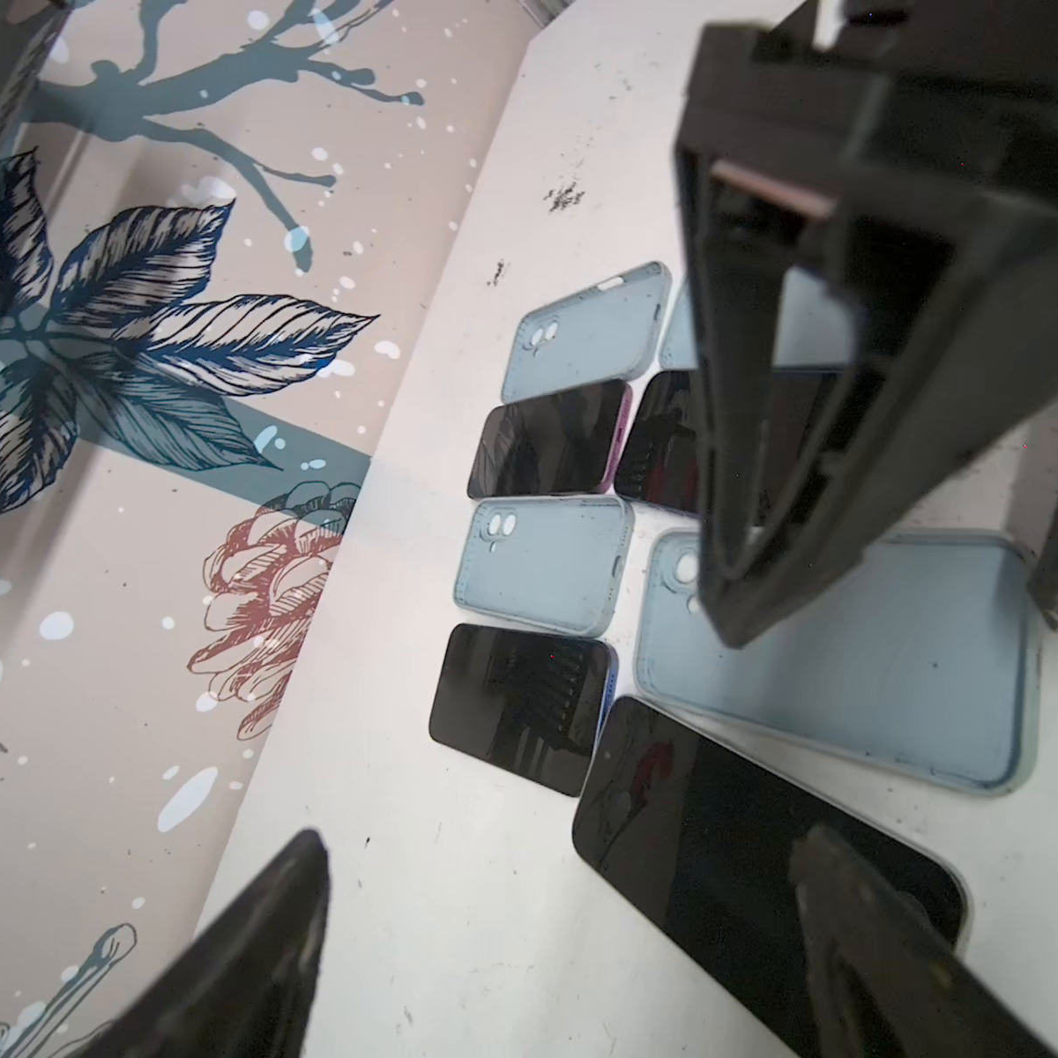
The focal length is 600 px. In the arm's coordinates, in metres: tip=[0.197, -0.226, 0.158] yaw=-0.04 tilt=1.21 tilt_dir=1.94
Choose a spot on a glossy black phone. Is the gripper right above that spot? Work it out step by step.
Glossy black phone: pixel (723, 852)
Going straight down, the gripper lands at: (910, 884)
Offset right in the image ≈ -0.062 m
Offset up in the image ≈ 0.012 m
Image right, in the arm's axes = (cos(yaw), sin(yaw)) = (cos(-0.04), sin(-0.04)) = (0.999, -0.040)
Image up, in the arm's axes = (-sin(yaw), cos(yaw)) = (0.040, 0.999)
Move = offset right × image right + offset up × image up = -0.062 × (0.999, -0.040) + 0.012 × (0.040, 0.999) = (-0.061, 0.014) m
New position = tip + move = (0.197, -0.226) + (-0.061, 0.014) = (0.136, -0.212) m
Length of the move = √((-0.061)² + 0.014²) = 0.063 m
Lined up (within 0.02 m)? 0.063 ≥ 0.02, so no
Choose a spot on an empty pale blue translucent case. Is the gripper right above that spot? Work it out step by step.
Empty pale blue translucent case: pixel (860, 668)
Going straight down, the gripper lands at: (910, 884)
Offset right in the image ≈ 0.001 m
Offset up in the image ≈ 0.063 m
Image right, in the arm's axes = (cos(yaw), sin(yaw)) = (cos(-0.04), sin(-0.04)) = (0.999, -0.040)
Image up, in the arm's axes = (-sin(yaw), cos(yaw)) = (0.040, 0.999)
Move = offset right × image right + offset up × image up = 0.001 × (0.999, -0.040) + 0.063 × (0.040, 0.999) = (0.004, 0.063) m
New position = tip + move = (0.197, -0.226) + (0.004, 0.063) = (0.201, -0.163) m
Length of the move = √(0.004² + 0.063²) = 0.063 m
Lined up (within 0.02 m)? 0.063 ≥ 0.02, so no
